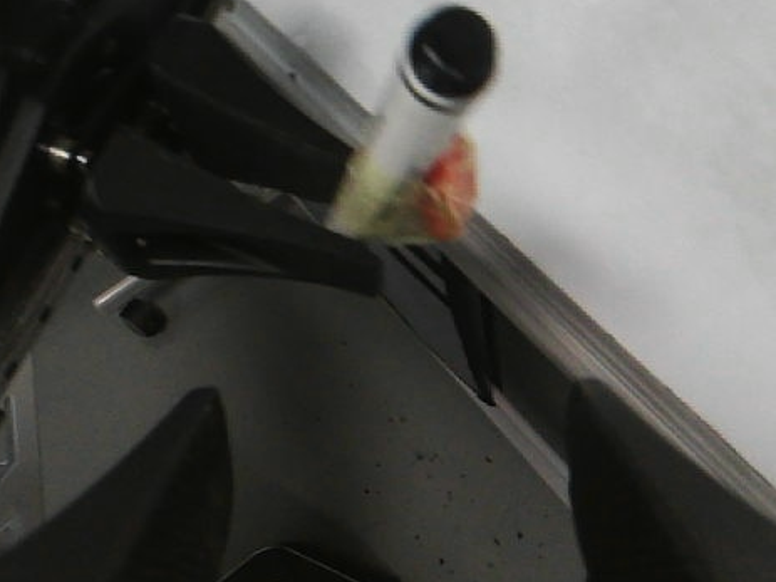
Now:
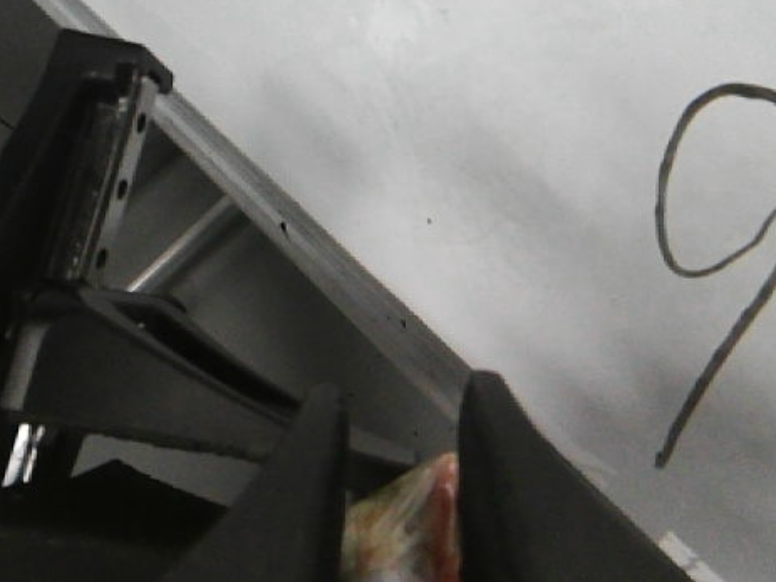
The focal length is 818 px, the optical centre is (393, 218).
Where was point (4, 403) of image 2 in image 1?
moved
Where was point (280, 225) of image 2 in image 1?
[291, 77]
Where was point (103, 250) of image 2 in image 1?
moved
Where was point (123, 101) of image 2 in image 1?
moved
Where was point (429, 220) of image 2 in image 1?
hidden
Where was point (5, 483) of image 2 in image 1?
moved
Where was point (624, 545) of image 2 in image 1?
on the gripper
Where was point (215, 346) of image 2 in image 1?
moved
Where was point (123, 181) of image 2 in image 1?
moved
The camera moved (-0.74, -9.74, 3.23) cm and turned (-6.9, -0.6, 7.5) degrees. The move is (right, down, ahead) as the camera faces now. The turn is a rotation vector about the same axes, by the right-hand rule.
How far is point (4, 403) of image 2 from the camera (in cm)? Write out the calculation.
In image 1: it moved, so can't triangulate
Depth ≈ 14.8 cm
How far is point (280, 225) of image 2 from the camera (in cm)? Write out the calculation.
In image 1: (291, 77)
Lens distortion: small
With the camera's turn undone = (291, 77) rotated by (6.9, 0.6, -7.5) degrees = (272, -12)
Parallax in y = -12 − 225 = -237 px
Pixels from centre = -12 − 218 = -230 px
Depth = (focal length × move down − pixels from centre × move ahead) / parallax = (818 × (-9.74) − (-230) × 3.23) / (-237) = (-7967.32 − (-742.9)) / (-237) = -7224.42 / (-237) = 30.5 cm
